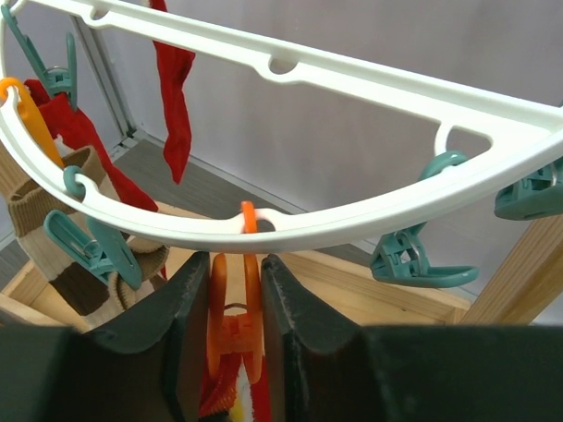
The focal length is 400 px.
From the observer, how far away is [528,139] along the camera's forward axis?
10.7 cm

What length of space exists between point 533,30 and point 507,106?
29.3cm

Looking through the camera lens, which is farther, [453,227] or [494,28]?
[453,227]

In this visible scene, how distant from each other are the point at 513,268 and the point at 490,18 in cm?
21.5

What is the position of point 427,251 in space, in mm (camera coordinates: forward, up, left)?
(572, -56, -199)

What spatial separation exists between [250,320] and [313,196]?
1.651 feet

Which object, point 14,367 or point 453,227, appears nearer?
point 14,367

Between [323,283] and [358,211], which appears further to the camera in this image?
[323,283]

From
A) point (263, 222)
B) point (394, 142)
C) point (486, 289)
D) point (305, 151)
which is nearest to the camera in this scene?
point (263, 222)

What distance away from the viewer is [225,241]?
0.125 meters

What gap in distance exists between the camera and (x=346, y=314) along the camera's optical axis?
1.756 ft

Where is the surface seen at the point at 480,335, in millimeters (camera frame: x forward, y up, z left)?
(36, -11, -17)

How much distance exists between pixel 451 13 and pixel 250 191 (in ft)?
1.347

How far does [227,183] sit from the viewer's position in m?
0.706

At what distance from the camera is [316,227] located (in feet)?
0.384

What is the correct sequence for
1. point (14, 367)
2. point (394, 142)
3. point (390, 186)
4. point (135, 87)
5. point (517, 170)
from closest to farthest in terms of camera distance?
1. point (14, 367)
2. point (517, 170)
3. point (394, 142)
4. point (390, 186)
5. point (135, 87)

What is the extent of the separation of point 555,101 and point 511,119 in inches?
12.35

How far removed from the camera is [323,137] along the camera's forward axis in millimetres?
547

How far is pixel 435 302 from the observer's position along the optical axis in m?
0.503

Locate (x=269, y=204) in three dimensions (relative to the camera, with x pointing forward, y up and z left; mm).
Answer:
(675, 11, 22)

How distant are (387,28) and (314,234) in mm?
350

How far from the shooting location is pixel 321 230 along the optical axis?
11.7 centimetres

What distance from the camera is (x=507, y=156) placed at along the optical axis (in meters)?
0.107
